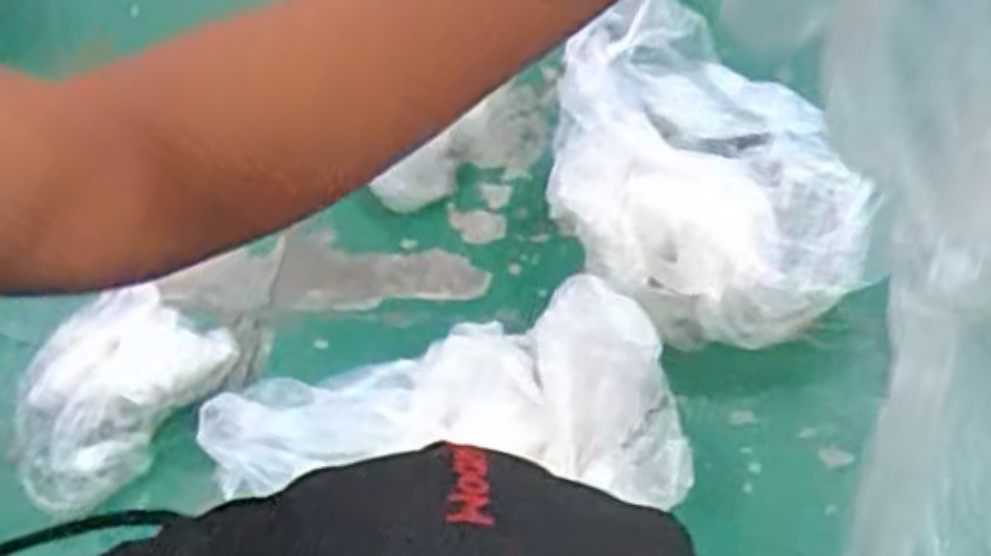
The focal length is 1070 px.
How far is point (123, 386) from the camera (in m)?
0.893
